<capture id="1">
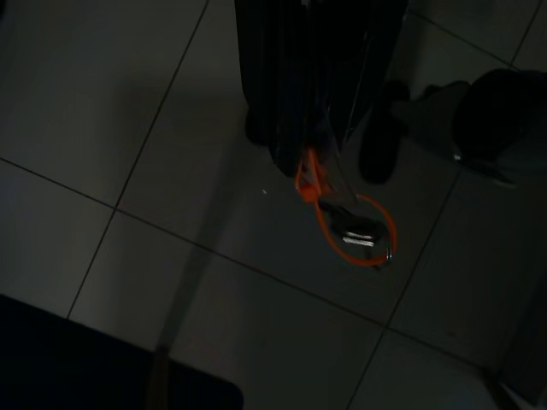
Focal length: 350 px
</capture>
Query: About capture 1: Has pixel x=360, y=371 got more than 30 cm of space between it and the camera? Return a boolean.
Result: true
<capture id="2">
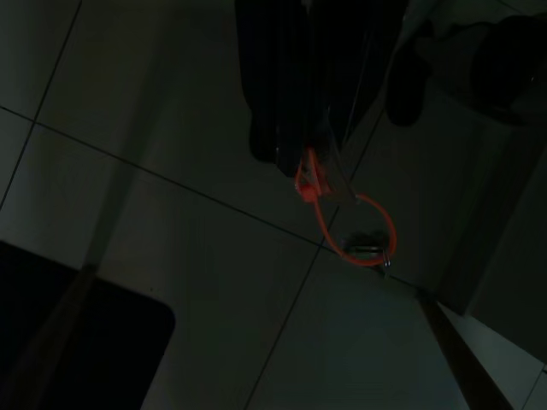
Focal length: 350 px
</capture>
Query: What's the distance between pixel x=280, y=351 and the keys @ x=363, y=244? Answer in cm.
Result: 26.8 cm
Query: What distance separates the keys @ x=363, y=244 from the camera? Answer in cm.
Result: 68.2 cm
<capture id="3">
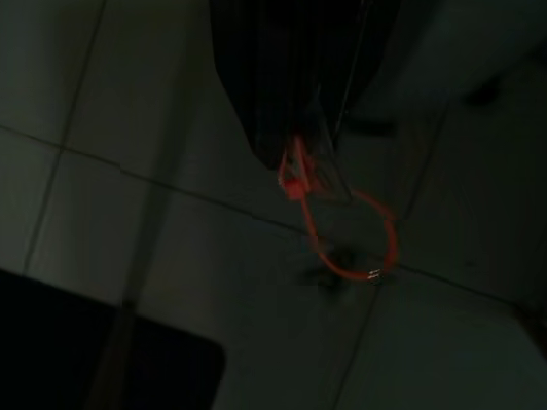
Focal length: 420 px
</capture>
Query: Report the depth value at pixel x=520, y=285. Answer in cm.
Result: 80.3 cm
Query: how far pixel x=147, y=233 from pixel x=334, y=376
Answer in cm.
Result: 42.5 cm
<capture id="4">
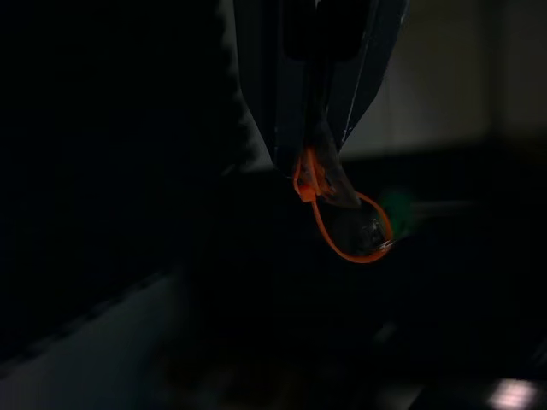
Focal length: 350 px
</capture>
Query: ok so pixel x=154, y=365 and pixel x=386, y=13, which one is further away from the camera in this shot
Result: pixel x=154, y=365
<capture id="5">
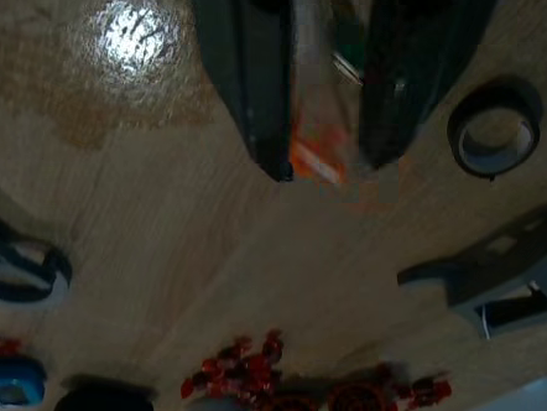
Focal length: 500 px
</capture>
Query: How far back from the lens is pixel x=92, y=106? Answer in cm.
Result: 22.1 cm
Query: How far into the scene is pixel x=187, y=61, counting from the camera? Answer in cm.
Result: 20.9 cm
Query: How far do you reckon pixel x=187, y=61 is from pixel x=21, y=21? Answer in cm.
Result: 6.2 cm
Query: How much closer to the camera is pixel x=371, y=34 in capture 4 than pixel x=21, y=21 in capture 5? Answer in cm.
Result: 12.2 cm
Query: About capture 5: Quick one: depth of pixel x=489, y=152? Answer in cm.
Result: 24.0 cm
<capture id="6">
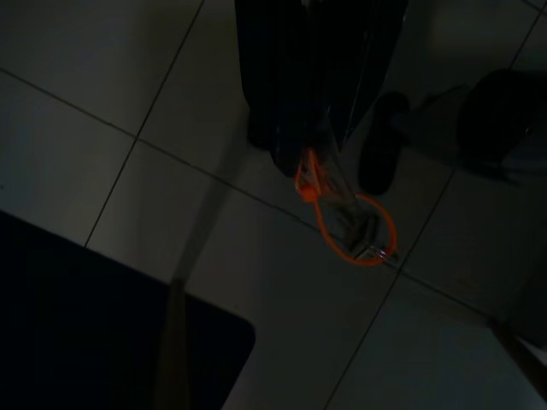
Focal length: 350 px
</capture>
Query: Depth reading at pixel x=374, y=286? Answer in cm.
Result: 69.5 cm
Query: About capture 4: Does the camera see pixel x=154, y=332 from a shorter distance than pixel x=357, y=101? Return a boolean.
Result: false
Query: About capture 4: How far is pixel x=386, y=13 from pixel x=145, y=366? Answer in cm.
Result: 97.2 cm
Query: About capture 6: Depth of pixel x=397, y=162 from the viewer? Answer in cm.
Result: 69.8 cm
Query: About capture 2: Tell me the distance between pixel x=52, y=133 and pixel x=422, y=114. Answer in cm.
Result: 70.0 cm
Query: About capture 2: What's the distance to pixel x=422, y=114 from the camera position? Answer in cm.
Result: 66.3 cm
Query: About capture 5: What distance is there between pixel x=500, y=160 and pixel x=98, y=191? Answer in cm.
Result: 20.1 cm
